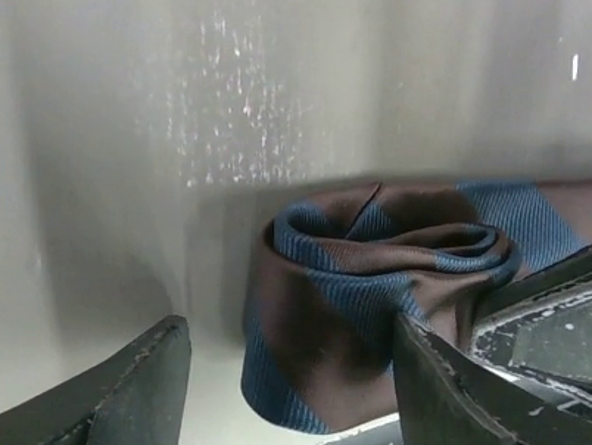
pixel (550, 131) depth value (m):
0.198
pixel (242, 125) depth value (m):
0.145
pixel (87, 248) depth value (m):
0.134
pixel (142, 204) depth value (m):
0.137
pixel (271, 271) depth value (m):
0.140
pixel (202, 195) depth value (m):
0.144
